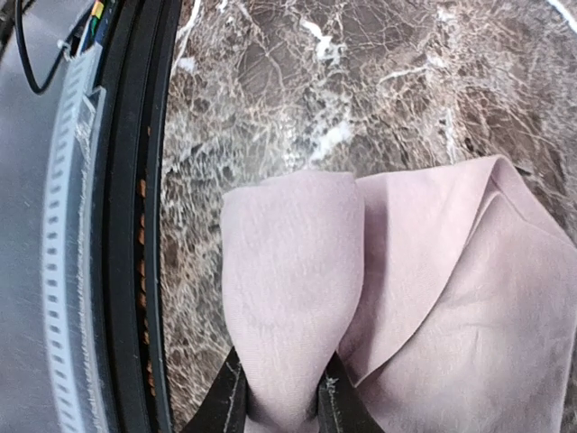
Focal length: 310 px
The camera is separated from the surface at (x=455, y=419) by 3.0 inches.
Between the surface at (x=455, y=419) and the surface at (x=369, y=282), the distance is 2.3 inches.
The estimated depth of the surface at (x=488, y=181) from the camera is 3.2 inches.
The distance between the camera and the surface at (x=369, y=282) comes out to 3.6 inches.
